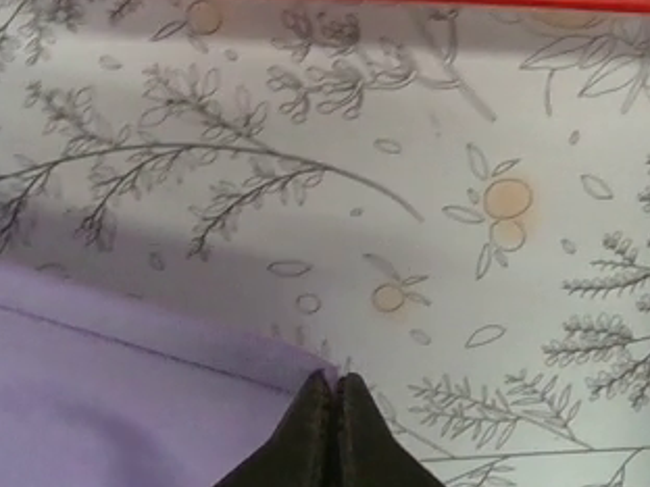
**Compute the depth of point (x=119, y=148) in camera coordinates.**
About 22.3 centimetres.

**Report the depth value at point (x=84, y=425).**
About 19.5 centimetres.

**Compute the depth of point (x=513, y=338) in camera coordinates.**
About 22.9 centimetres.

